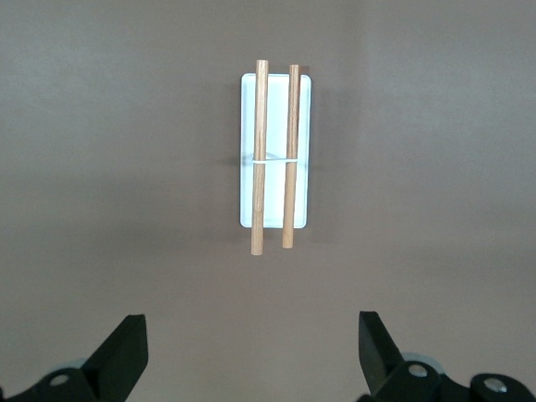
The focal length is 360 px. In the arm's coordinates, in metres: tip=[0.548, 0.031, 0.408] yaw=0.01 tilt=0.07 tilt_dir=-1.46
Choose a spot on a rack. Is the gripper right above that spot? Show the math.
Rack: pixel (260, 157)
Going straight down, the gripper lands at: (268, 186)
Offset right in the picture ≈ -0.008 m
Offset up in the picture ≈ 0.050 m
Picture right, in the arm's axes = (cos(yaw), sin(yaw)) = (cos(0.01), sin(0.01)) = (1.000, 0.010)
Picture up, in the arm's axes = (-sin(yaw), cos(yaw)) = (-0.010, 1.000)
Move = offset right × picture right + offset up × picture up = -0.008 × (1.000, 0.010) + 0.050 × (-0.010, 1.000) = (-0.009, 0.050) m
Goal = tip + move = (0.548, 0.031) + (-0.009, 0.050) = (0.539, 0.081) m
Length of the move = √((-0.009)² + 0.050²) = 0.051 m
Lined up (within 0.02 m)? 0.051 ≥ 0.02, so no
